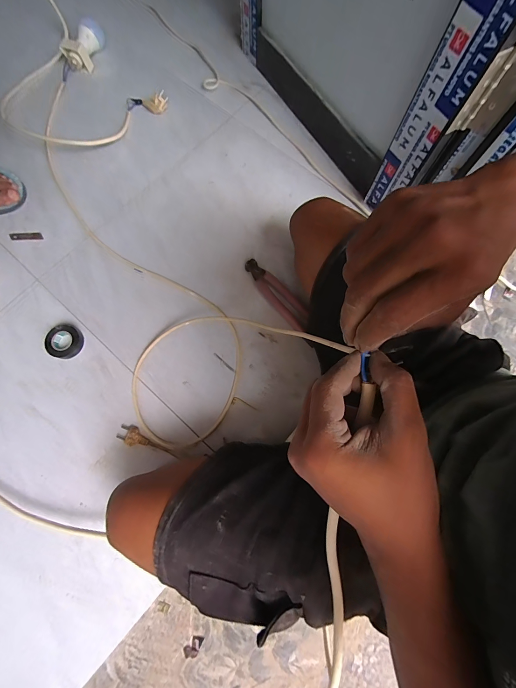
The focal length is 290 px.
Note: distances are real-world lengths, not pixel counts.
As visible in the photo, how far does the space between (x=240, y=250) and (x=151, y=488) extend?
48.6 centimetres

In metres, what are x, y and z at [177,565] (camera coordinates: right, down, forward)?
(-0.097, 0.266, 0.349)

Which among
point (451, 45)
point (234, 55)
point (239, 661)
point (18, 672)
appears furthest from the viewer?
point (234, 55)

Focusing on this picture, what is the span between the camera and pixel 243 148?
27.74 inches

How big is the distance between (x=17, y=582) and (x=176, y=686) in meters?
0.373

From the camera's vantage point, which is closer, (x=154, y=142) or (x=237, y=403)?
(x=237, y=403)

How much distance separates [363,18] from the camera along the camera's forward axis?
49.5cm

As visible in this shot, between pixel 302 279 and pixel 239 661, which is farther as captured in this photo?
pixel 239 661

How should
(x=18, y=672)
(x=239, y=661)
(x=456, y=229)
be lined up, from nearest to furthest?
(x=456, y=229), (x=18, y=672), (x=239, y=661)

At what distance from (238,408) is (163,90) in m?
0.814

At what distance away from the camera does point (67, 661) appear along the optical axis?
460mm

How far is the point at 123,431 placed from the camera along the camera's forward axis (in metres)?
0.535

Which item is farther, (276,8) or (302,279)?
(276,8)

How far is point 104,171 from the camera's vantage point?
26.90 inches

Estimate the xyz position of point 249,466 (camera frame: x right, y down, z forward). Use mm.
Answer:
(-11, 168, 400)

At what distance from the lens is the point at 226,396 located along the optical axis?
559mm

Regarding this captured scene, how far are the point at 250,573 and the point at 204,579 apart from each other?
6.0 cm

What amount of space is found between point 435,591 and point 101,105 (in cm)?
109.5

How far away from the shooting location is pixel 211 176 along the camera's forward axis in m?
0.686

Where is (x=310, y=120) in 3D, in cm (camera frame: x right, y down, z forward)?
(12.5, -53.8, 70.1)

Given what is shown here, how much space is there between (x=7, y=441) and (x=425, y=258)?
70.1cm

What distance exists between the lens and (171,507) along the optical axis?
36.5 cm

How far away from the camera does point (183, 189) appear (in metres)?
0.680
